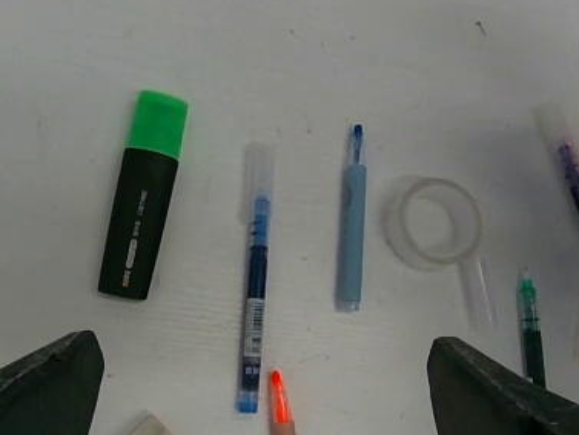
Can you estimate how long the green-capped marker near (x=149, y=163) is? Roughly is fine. Approximately 10 cm
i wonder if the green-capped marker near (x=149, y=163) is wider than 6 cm No
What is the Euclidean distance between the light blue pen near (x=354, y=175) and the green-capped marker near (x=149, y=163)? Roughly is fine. Approximately 11 cm
